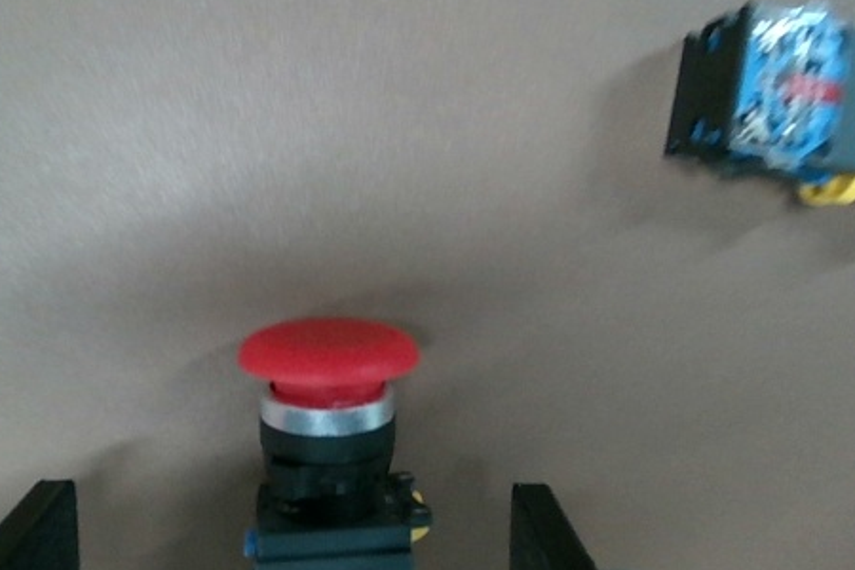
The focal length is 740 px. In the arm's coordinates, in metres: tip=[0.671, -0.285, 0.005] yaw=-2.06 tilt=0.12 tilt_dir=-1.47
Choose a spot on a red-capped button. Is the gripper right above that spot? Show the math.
Red-capped button: at (327, 356)
Where the gripper would land: (296, 499)
Gap right in the picture: about 0.007 m
Gap up in the picture: about 0.033 m
Picture right, in the arm's axes = (cos(yaw), sin(yaw)) = (cos(-2.06), sin(-2.06)) = (-0.470, -0.883)
Picture up, in the arm's axes = (-sin(yaw), cos(yaw)) = (0.883, -0.470)
Move = gap right * picture right + gap up * picture up = 0.007 * (-0.470, -0.883) + 0.033 * (0.883, -0.470) = (0.026, -0.022) m
Target = tip + move = (0.671, -0.285) + (0.026, -0.022) = (0.697, -0.307) m
Length of the move = sqrt(0.026^2 + (-0.022)^2) = 0.034 m
Lined up (within 0.02 m)? 0.034 >= 0.02, so no
